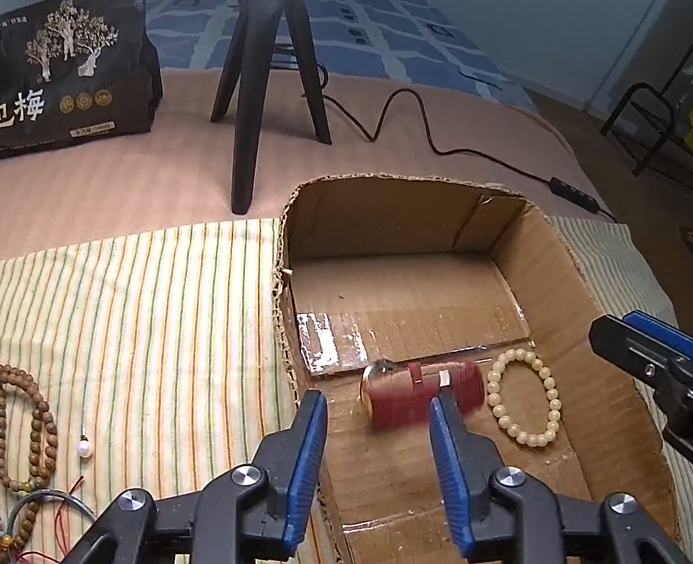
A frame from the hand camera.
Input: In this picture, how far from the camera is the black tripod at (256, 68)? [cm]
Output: 22.4
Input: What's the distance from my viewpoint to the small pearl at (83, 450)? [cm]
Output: 14.7
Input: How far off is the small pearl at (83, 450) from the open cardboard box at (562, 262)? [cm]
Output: 29.7
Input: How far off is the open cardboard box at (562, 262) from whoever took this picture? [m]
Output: 0.216
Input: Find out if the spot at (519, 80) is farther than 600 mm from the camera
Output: Yes.
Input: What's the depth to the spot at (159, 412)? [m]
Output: 0.174
